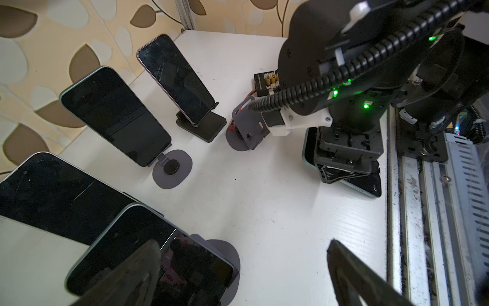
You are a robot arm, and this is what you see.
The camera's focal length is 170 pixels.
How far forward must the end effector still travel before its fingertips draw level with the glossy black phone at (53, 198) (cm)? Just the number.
10.1
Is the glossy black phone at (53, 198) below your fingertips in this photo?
No.
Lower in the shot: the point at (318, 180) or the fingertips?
The fingertips.
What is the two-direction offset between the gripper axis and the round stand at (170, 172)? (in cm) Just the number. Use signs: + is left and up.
[14.8, -10.5]
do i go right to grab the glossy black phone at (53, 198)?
No.
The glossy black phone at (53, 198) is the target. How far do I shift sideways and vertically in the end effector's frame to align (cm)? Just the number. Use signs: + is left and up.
[22.6, -5.0]
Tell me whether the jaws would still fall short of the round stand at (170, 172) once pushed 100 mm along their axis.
Yes.
